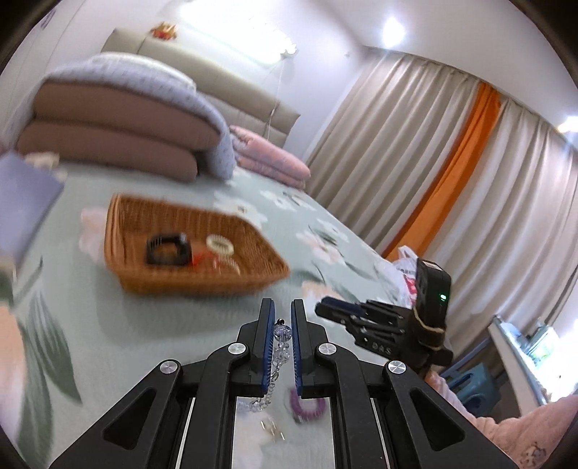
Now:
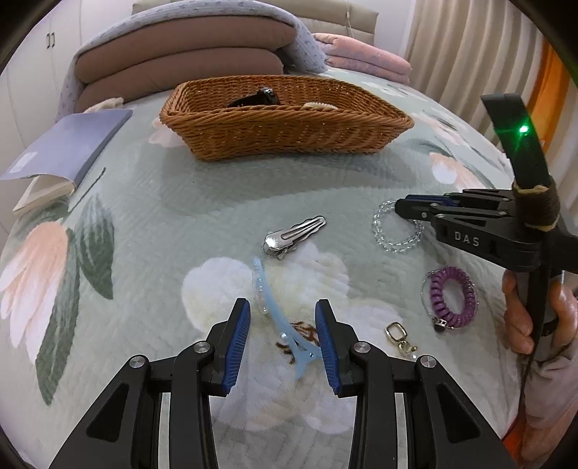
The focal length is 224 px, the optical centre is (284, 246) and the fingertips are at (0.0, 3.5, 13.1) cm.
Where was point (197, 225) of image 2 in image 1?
[130, 354]
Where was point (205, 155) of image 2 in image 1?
[132, 290]
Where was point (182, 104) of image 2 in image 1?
[118, 234]
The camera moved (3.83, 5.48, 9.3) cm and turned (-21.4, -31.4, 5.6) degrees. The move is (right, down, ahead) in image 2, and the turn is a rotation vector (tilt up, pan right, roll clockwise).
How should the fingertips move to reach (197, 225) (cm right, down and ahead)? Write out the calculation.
Same point in image 1: (130, 354)
Lens distortion: too large to triangulate
Depth by eye ≈ 16.1 cm
Right of the camera ≈ -6.7 cm
Down from the camera ≈ -1.6 cm
Offset = (right, down, depth) - fingertips = (-6.7, -1.6, 16.1) - (0.0, 3.5, 13.1) = (-6.7, -5.1, 3.0) cm
Would the fingertips close on that exact spot? no
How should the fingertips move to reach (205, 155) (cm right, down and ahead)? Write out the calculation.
Same point in image 1: (132, 290)
Lens distortion: too large to triangulate
Depth by eye ≈ 19.8 cm
Right of the camera ≈ -7.8 cm
Down from the camera ≈ -9.1 cm
Offset = (right, down, depth) - fingertips = (-7.8, -9.1, 19.8) - (0.0, 3.5, 13.1) = (-7.8, -12.6, 6.7) cm
Would the fingertips close on that exact spot? no
